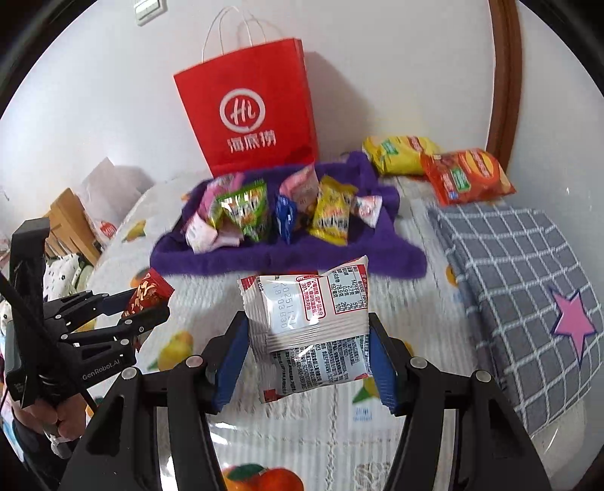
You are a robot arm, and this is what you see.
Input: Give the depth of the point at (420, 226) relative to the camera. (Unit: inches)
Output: About 12 in.
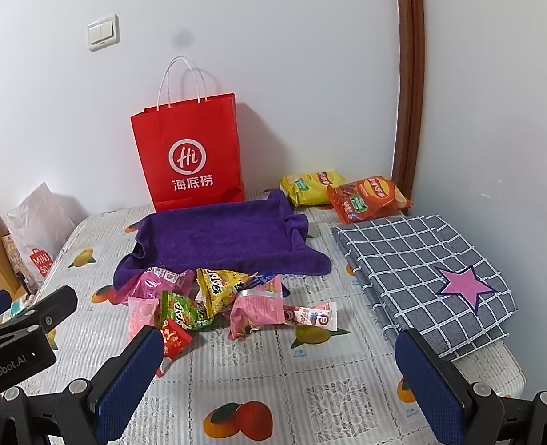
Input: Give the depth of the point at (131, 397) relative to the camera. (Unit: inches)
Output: About 3 in.
